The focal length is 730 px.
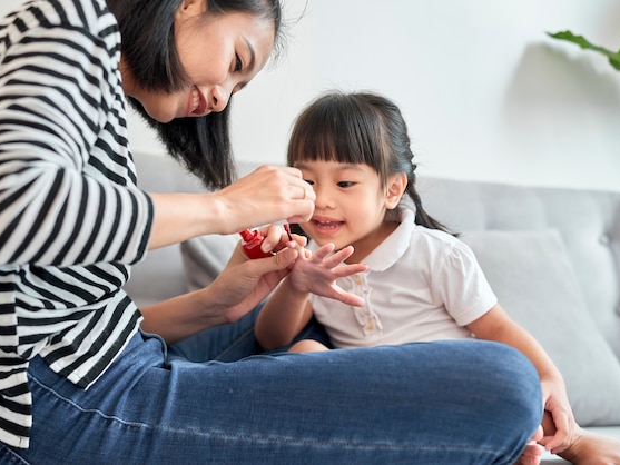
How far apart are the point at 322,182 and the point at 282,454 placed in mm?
580

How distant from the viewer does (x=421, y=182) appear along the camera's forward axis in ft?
5.85

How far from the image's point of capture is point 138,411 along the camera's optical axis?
2.97ft

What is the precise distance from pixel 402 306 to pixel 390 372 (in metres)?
0.50

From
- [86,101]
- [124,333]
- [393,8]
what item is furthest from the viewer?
[393,8]

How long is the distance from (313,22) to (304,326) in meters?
0.88

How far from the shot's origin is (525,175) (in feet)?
7.30

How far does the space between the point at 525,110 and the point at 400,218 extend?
97cm

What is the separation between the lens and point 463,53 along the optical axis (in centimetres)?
212

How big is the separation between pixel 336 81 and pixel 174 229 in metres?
1.22

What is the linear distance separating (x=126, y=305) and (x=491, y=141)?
4.65ft

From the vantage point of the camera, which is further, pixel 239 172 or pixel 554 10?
pixel 554 10

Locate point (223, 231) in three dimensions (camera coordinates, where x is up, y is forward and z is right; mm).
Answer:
(1, 887, -106)

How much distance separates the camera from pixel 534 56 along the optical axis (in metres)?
2.21

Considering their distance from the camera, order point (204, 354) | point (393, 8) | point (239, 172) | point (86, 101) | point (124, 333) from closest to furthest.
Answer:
1. point (86, 101)
2. point (124, 333)
3. point (204, 354)
4. point (239, 172)
5. point (393, 8)

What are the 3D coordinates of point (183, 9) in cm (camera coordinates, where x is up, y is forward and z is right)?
(31, 101, -18)

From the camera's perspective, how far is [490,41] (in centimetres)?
215

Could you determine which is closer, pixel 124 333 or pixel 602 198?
pixel 124 333

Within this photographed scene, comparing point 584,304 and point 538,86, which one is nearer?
point 584,304

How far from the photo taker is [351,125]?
1321 mm

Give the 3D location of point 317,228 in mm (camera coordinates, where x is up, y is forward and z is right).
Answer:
(7, 1343, 14)

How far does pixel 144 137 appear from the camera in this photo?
1.78m

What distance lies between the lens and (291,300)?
133cm
